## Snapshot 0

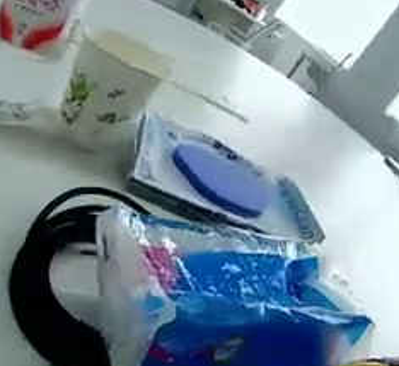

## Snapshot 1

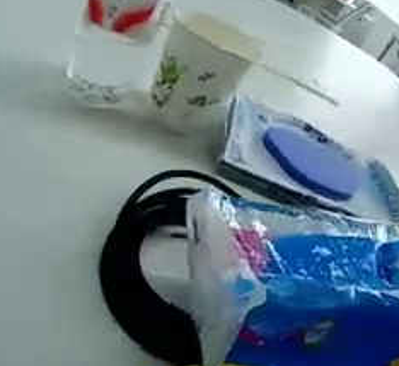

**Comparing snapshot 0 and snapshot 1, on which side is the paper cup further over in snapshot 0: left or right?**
left

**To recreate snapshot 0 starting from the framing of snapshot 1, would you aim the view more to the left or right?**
right

